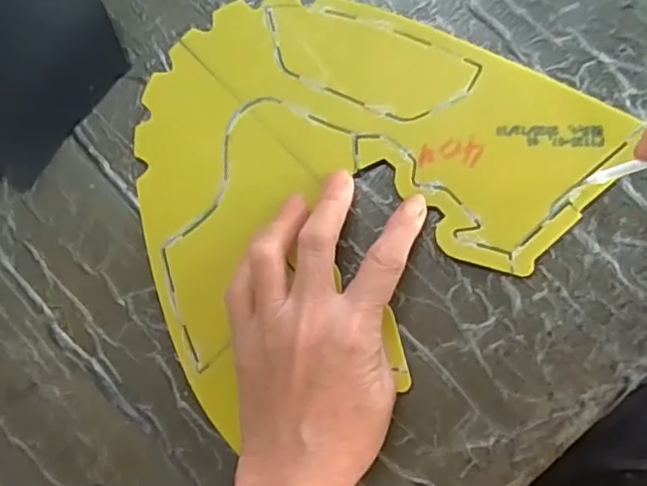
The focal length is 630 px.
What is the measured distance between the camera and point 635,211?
31.2 centimetres

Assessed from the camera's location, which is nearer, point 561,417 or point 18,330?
point 561,417

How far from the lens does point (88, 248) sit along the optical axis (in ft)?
1.15

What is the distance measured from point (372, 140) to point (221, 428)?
0.17 metres

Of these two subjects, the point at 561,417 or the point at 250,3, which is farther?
the point at 250,3

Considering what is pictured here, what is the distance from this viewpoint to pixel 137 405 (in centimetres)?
33.6

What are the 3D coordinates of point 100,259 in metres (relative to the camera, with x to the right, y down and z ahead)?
(-0.124, 0.009, 0.348)

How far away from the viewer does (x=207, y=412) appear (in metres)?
0.33

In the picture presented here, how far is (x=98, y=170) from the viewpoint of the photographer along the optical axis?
35.3 centimetres

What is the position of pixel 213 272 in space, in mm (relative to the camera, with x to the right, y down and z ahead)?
(-59, 16, 335)

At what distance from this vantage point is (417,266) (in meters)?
0.33

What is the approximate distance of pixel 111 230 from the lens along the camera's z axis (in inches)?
13.69

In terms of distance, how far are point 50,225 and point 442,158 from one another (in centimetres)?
21.9

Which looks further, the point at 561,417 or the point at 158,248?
the point at 158,248

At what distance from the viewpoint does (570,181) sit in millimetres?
315

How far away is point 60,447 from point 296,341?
0.16 m

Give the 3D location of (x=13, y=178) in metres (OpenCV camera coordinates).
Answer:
(-0.177, -0.037, 0.358)

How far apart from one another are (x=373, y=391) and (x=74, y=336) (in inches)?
6.77

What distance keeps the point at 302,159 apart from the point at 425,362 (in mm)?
123

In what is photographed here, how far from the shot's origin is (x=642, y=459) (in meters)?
0.36

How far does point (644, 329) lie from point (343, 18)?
0.22m
